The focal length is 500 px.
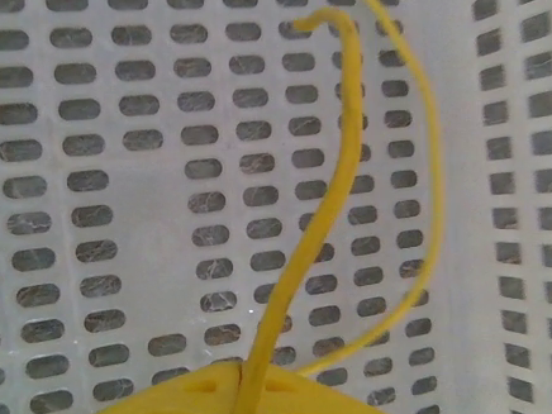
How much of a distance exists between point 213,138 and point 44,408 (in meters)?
0.085

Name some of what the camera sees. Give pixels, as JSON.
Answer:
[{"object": "yellow cable", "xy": [336, 190]}]

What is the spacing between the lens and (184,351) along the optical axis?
13.7 centimetres

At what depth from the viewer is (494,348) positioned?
6.25 inches

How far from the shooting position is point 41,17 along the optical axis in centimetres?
12.3

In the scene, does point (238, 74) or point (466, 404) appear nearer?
point (238, 74)

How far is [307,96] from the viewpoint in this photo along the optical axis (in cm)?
14.7

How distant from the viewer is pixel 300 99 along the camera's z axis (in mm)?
147

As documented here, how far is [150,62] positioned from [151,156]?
0.026 meters

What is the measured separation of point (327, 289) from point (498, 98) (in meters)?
0.075

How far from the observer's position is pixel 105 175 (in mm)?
129

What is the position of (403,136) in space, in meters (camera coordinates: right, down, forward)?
(0.040, -0.022, 0.157)

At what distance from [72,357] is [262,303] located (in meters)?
0.054

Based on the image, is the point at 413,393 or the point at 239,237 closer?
the point at 239,237

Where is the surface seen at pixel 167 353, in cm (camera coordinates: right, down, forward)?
(-3.0, 4.1, 13.7)

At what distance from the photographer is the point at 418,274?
16.1 cm

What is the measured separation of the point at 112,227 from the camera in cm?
13.0
